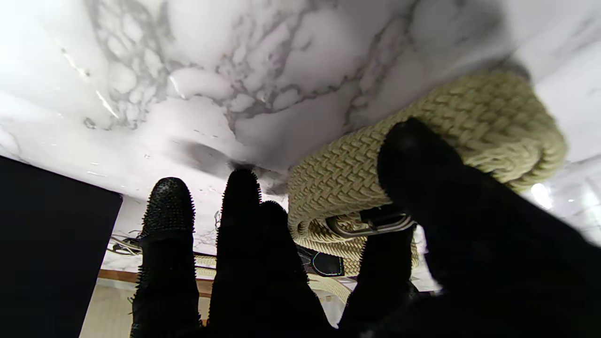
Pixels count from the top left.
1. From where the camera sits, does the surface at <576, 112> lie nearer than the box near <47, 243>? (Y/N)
Y
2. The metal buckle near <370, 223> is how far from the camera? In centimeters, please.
Approximately 12.0 cm
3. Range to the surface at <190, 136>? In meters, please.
Approximately 0.120 m
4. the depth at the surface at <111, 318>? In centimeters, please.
Approximately 49.4 cm
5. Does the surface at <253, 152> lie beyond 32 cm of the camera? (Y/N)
N
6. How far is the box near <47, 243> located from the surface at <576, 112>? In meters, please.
Approximately 0.266 m
